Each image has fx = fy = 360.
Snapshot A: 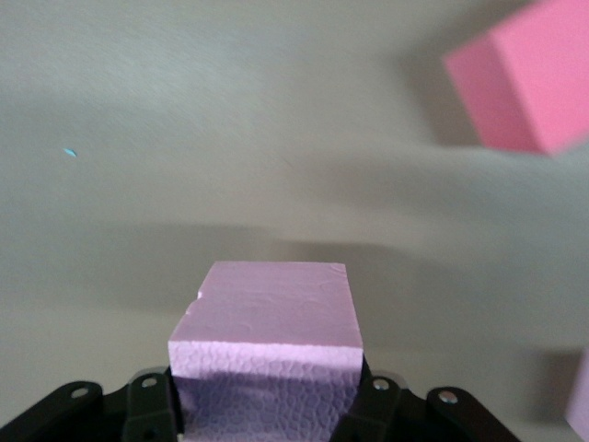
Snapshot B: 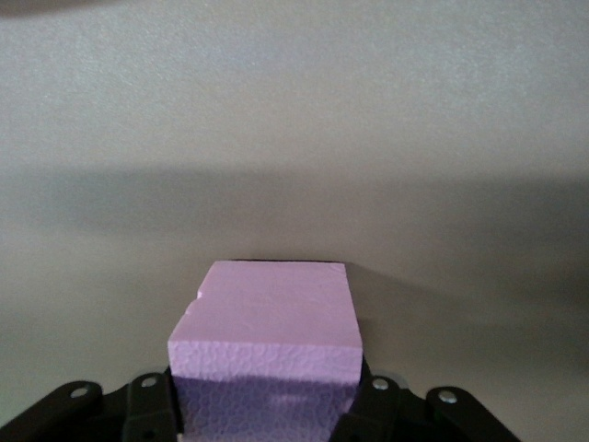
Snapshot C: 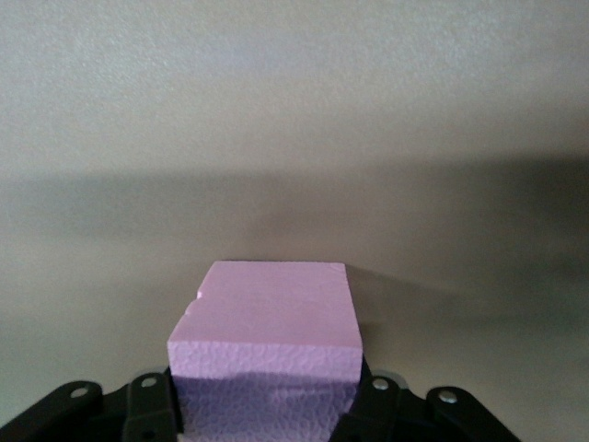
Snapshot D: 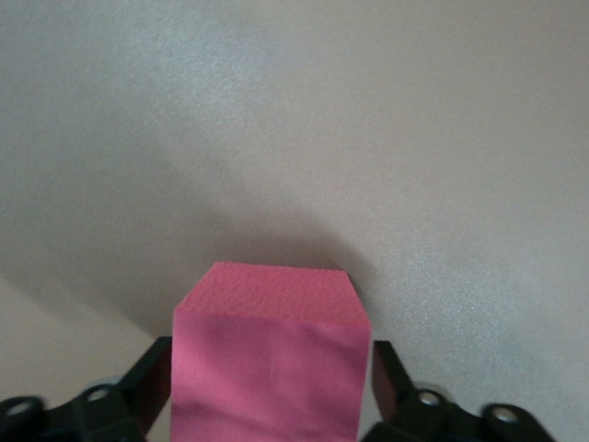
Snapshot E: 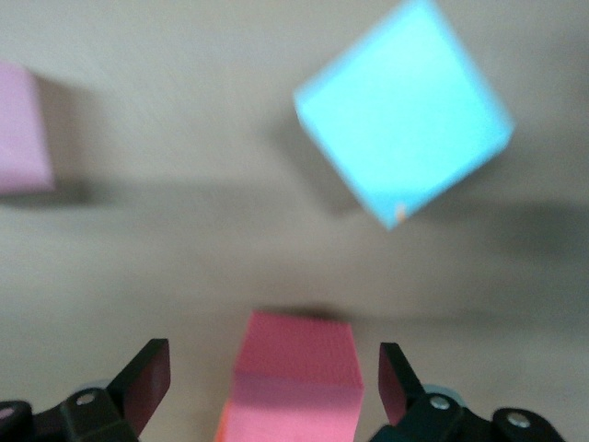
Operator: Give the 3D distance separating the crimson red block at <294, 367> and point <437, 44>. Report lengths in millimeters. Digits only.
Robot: 141
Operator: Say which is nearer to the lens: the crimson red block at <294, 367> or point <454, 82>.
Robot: point <454, 82>
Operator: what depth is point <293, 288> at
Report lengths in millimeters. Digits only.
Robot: 210
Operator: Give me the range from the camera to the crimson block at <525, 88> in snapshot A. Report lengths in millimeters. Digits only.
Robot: 154
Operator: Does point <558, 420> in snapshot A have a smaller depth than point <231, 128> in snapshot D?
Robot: no
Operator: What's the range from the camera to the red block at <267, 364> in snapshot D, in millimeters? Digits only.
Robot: 106
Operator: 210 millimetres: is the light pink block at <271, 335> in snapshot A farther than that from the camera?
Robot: no
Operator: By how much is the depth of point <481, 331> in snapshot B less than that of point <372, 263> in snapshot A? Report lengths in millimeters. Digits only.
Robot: 74
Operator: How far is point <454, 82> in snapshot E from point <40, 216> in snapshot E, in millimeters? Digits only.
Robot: 225
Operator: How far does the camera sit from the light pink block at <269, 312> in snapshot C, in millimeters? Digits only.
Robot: 126
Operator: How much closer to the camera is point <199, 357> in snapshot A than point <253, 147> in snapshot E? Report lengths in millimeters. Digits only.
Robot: 83
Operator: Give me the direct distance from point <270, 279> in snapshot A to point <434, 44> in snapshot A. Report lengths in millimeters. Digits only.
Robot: 166
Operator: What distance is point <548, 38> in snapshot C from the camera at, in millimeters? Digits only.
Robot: 127
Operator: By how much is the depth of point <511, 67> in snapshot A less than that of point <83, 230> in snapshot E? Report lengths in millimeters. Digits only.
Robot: 54
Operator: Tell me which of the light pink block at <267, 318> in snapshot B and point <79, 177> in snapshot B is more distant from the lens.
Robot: point <79, 177> in snapshot B
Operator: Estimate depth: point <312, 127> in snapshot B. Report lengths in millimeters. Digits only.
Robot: 151
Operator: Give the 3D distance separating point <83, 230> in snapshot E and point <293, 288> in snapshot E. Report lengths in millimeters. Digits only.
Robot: 127
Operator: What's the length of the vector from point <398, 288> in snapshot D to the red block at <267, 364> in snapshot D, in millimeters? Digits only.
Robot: 82
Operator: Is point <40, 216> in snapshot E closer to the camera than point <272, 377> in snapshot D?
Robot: no
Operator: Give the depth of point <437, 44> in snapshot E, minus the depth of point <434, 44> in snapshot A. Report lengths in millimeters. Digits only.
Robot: -80
